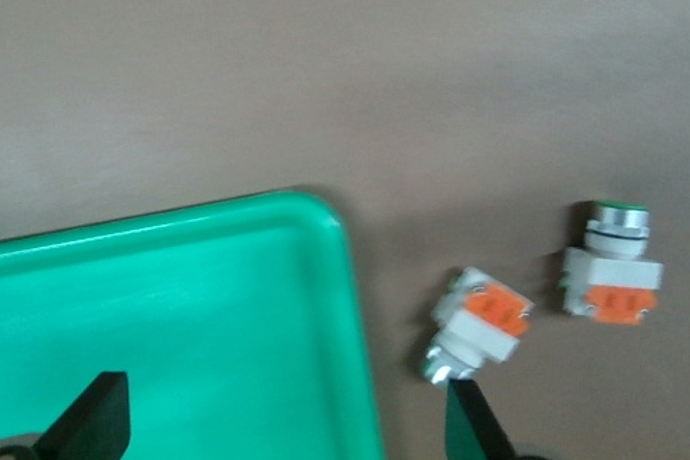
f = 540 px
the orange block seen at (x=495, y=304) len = 3.1 centimetres
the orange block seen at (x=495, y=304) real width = 2.0 centimetres
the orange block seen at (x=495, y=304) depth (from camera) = 28.0 centimetres
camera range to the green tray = 30.1 centimetres
